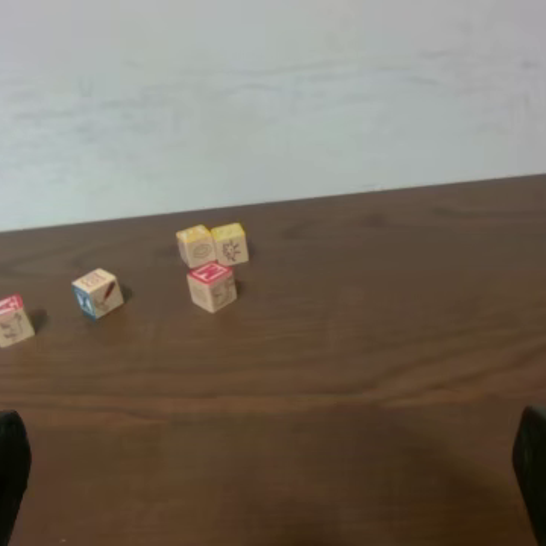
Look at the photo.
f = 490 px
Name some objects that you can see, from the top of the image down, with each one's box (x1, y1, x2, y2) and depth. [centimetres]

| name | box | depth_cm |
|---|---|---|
| wooden alphabet block | [211, 223, 249, 265] | 48.1 |
| wooden alphabet block | [176, 224, 215, 268] | 48.3 |
| wooden alphabet block | [187, 262, 237, 312] | 41.8 |
| wooden alphabet block | [73, 268, 124, 320] | 43.4 |

